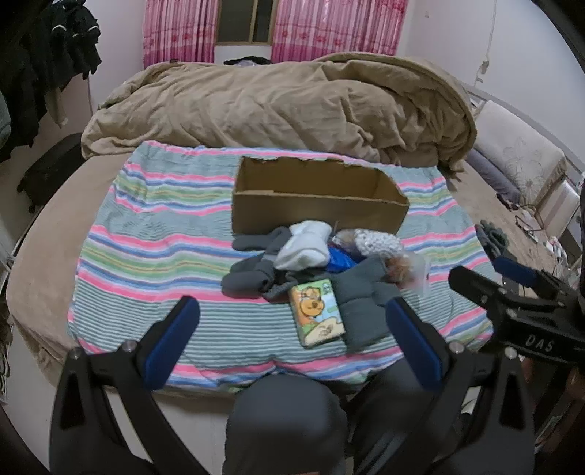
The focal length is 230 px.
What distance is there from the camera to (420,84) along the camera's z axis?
1.351 feet

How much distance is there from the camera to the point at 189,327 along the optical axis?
9.7 cm

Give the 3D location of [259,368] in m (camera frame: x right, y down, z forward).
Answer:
(-0.033, 0.140, 0.208)

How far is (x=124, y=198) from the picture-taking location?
333 millimetres

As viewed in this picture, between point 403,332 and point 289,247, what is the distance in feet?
0.550

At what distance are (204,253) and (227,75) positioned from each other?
2.158ft

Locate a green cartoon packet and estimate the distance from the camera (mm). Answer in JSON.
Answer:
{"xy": [316, 312], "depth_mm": 219}

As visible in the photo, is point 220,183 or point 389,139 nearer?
point 220,183

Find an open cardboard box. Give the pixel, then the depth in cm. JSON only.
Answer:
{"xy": [318, 212], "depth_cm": 29.3}

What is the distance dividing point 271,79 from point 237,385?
2.426ft

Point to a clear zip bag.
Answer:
(406, 272)

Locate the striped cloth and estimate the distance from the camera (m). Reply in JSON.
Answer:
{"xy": [146, 249], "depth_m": 0.285}

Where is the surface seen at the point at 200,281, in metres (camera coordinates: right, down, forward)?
(-0.108, 0.053, 0.249)

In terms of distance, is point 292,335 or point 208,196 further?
point 208,196

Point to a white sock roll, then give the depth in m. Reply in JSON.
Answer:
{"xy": [305, 245], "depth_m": 0.241}

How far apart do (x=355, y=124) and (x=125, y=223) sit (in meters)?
0.547

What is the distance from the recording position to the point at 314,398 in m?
0.191

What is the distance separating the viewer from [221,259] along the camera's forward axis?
0.905 feet

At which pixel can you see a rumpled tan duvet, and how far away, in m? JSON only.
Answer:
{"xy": [278, 106], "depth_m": 0.479}

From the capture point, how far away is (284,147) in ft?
1.660

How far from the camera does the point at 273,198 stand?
272mm

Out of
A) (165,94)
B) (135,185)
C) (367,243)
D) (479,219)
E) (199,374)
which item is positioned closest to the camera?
(199,374)

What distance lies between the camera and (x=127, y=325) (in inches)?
8.07
